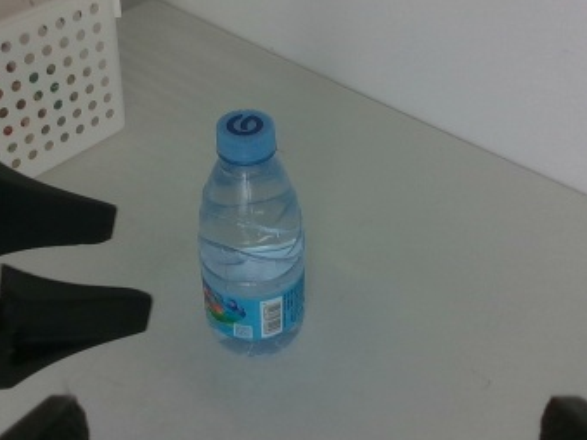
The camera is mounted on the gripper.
<question>Which of the two, the spot at column 333, row 291 or the spot at column 220, row 44, is further from the camera?</question>
<answer>spot at column 220, row 44</answer>
<question>does the spot at column 411, row 96 sit closer to the lens than the spot at column 179, row 385 does</question>
<answer>no</answer>
<question>Guess how far the spot at column 276, row 99 is from the lens. Give it in metres. Just the number.</question>
<answer>0.73</answer>
<question>Measure how far the spot at column 411, row 96 and the spot at column 89, row 144 are from each other. Give it in metres. Just the number.</question>
<answer>0.29</answer>
<question>How far away from the viewer does the spot at column 580, row 314 sit (metres)? Just the number.</question>
<answer>0.54</answer>
<question>How far off is the spot at column 89, row 144 from whoever took this picture (metres)? Just the number.</question>
<answer>0.68</answer>
<question>I want to know how far the spot at column 333, row 291 is from the spot at column 276, row 99. Give it in metres. Just the number.</question>
<answer>0.24</answer>
